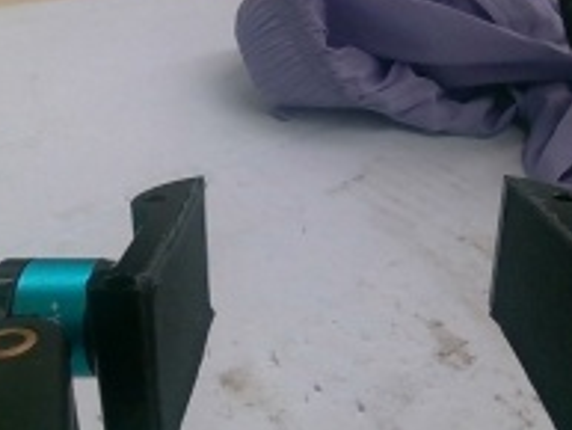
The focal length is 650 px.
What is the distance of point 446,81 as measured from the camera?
0.338m

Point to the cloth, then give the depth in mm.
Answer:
[410, 31], 321 mm

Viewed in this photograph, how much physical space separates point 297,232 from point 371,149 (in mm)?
82

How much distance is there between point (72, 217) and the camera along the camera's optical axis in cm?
24.1

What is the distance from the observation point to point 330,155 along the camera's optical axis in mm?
307

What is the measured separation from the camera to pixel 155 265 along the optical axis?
7.8cm

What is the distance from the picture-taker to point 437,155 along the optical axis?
32.4cm

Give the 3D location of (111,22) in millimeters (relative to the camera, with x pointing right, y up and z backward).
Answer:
(-106, 117, -393)

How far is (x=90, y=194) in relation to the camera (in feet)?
0.836

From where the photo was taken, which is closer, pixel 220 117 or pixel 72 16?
pixel 220 117

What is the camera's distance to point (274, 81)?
0.317 meters

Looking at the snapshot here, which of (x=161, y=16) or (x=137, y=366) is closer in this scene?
(x=137, y=366)

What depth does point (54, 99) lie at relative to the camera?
30.9cm

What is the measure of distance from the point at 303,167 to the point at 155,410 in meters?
0.223

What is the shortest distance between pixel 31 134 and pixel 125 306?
0.231m

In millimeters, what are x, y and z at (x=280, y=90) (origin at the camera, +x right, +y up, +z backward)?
(-3, 62, -319)

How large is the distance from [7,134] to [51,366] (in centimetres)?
24.0

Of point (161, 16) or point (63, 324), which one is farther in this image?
point (161, 16)
